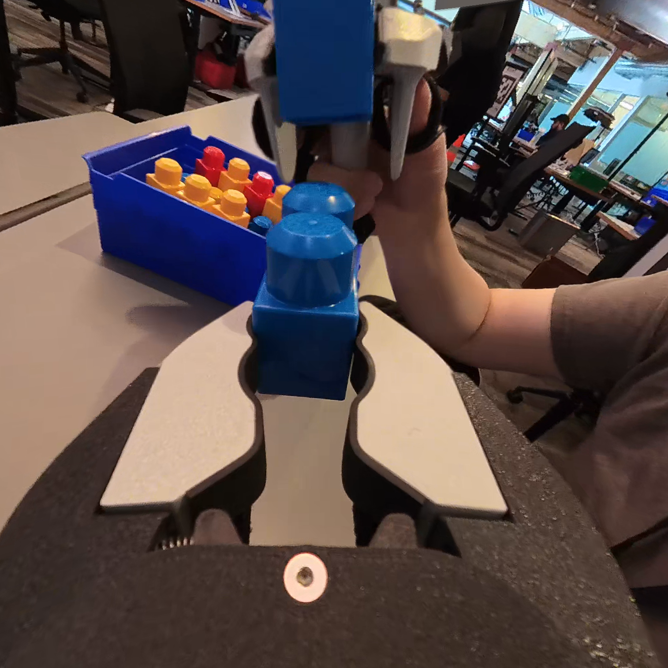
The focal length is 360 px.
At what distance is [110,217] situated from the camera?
1.108 feet

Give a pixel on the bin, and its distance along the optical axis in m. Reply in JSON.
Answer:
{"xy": [170, 235], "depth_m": 0.342}

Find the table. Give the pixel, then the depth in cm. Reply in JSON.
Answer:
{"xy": [1, 363], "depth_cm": 24.5}

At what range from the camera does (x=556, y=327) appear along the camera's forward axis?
0.39 meters

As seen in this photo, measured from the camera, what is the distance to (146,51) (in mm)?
1061

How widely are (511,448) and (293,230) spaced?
0.239 feet

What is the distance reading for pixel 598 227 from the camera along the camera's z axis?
524.0 cm

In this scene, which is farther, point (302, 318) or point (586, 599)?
point (302, 318)

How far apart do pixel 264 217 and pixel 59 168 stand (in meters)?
0.29

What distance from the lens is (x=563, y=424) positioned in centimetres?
192.0

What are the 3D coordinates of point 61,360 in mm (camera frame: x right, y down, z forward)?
(-218, 20, 266)

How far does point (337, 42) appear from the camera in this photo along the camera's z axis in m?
0.11

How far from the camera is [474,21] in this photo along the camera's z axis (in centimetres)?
169.0

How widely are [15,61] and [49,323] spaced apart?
3210 mm

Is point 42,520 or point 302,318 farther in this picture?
point 302,318

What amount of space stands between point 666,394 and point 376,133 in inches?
12.63

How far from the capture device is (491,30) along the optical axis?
1.67m

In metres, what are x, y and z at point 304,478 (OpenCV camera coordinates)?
(-0.027, 0.115, 0.286)
